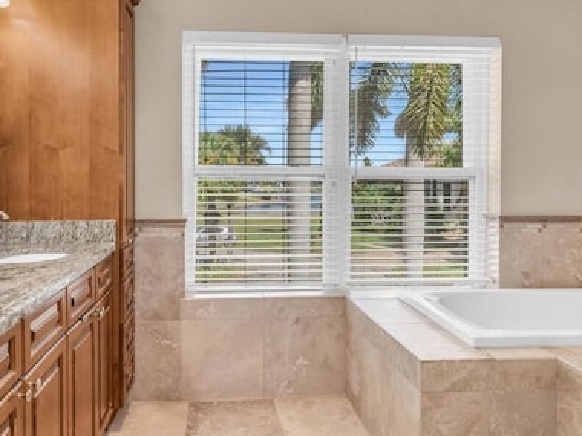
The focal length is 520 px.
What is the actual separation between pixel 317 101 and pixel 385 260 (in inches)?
41.2

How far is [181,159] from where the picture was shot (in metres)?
2.97

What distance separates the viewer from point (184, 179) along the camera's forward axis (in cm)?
299

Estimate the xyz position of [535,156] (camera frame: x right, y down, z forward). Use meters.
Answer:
(1.49, -0.38, 3.26)

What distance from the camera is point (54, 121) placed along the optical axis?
8.11 ft

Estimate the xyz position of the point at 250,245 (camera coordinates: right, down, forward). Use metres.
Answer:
(-0.25, 0.16, 3.09)

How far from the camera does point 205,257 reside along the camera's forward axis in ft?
10.1

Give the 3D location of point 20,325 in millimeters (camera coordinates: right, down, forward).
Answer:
(-753, 296, 1409)

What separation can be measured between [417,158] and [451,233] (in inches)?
20.2

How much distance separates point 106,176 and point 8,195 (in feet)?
1.63

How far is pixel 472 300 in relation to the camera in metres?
3.04

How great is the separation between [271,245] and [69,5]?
1.70 meters

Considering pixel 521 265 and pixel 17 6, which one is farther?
pixel 521 265

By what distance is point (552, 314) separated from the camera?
313cm

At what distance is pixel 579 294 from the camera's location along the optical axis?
3134 millimetres

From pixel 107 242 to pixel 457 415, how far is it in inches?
67.8

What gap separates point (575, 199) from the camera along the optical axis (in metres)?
3.30

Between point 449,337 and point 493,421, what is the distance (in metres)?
0.36

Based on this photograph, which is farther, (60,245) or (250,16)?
(250,16)

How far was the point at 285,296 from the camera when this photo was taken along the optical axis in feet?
10.1

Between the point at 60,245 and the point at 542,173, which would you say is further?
the point at 542,173
